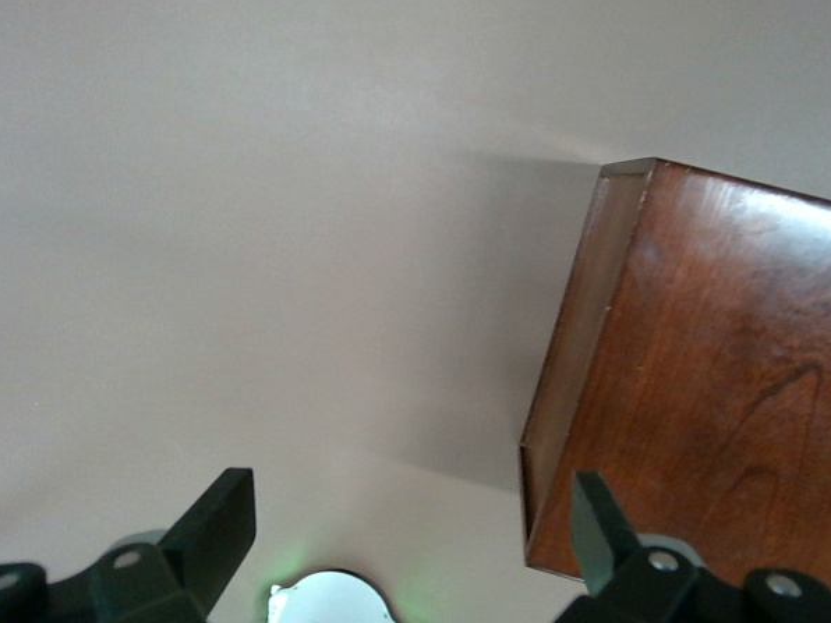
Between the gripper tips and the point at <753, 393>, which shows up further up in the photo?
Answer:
the point at <753, 393>
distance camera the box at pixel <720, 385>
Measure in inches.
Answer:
~15.9 inches
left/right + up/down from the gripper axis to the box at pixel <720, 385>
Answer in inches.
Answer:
right by 8.5 inches, down by 1.1 inches
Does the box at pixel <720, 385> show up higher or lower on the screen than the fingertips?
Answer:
higher
